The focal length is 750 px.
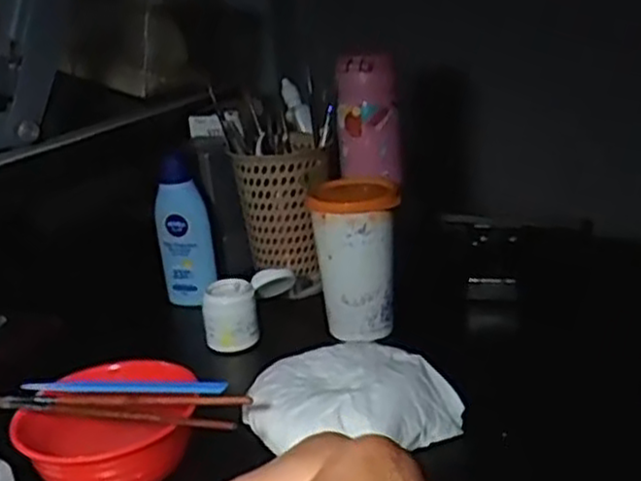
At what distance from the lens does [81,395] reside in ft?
1.573

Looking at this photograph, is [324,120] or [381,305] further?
[324,120]

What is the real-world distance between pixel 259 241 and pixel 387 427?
29.8cm

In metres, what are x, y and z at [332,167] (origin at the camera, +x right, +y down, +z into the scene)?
(0.012, -0.069, 0.716)

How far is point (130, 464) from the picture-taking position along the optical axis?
0.440 metres

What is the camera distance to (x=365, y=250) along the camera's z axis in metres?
0.597

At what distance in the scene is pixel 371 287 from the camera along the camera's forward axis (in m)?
0.613

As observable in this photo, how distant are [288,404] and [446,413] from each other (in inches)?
4.08

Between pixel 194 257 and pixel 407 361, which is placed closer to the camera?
pixel 407 361

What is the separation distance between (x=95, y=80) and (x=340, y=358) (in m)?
0.448

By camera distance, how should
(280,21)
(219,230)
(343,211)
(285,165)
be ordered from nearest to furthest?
(343,211), (285,165), (219,230), (280,21)

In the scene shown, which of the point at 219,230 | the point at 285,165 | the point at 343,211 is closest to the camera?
the point at 343,211

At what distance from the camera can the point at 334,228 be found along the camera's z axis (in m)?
0.593

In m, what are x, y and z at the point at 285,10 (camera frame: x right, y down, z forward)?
(-0.053, -0.344, 1.136)

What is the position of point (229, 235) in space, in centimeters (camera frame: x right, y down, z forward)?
(-9.1, -0.5, 76.1)

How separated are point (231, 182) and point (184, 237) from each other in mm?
72

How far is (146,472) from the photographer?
1.451ft

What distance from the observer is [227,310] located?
24.56 inches

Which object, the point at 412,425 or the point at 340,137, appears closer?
the point at 412,425

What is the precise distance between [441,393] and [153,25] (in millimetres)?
510

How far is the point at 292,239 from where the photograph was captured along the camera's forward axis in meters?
0.707

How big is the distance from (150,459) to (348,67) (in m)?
0.395

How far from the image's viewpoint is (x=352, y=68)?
2.251ft
